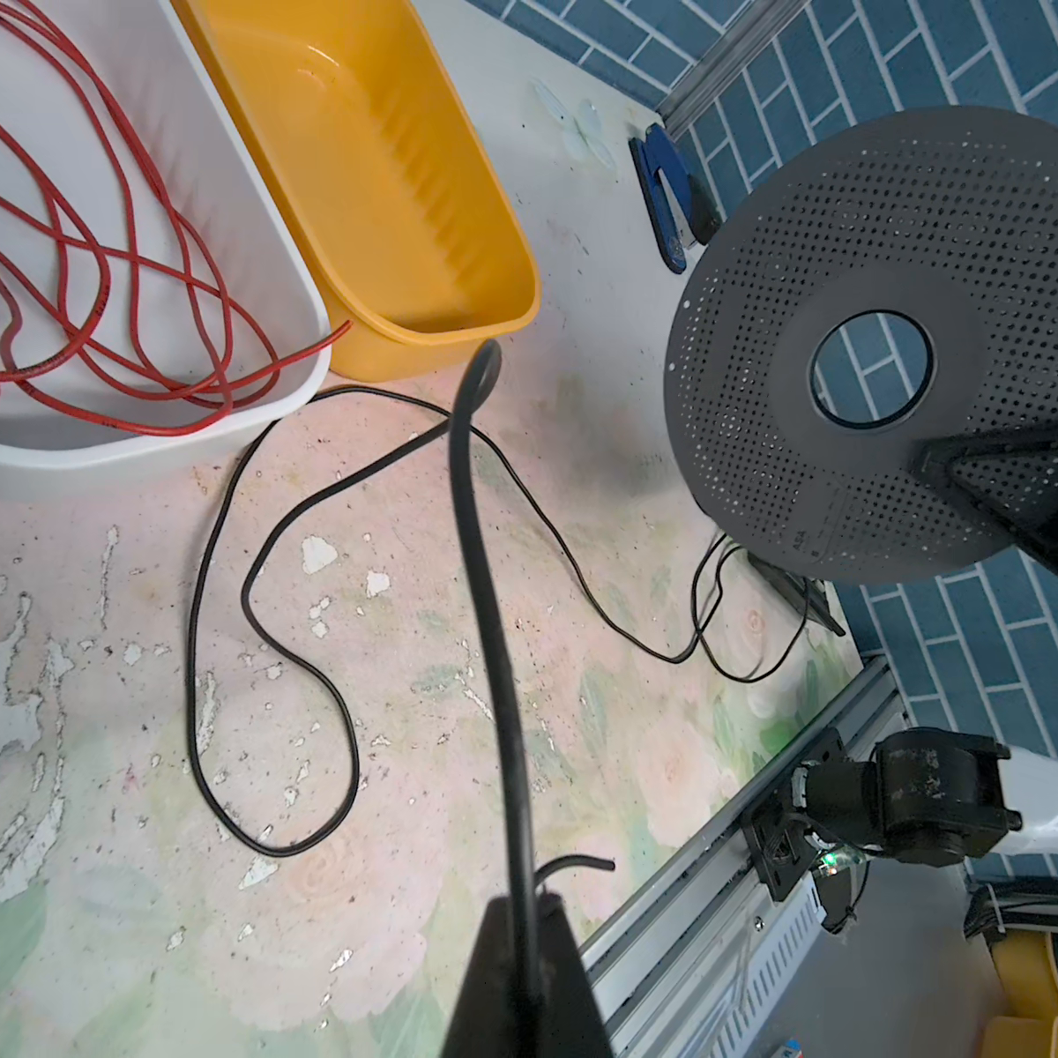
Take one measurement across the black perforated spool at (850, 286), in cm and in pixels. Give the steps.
Real size ≈ 15.3 cm
Edges: (753, 195), (1001, 427)
Apparent size = √((1001 − 753)² + (427 − 195)²) = 340 px
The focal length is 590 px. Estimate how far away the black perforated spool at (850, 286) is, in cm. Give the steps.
Distance from the camera = focal length × real size ÷ apparent size = 590 × 15.3 ÷ 340 = 26.6 cm
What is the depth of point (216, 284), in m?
0.302
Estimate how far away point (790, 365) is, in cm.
30.2
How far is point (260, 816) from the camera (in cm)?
26.5
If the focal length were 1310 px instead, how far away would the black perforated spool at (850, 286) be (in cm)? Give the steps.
Distance from the camera = focal length × real size ÷ apparent size = 1310 × 15.3 ÷ 340 = 59.0 cm
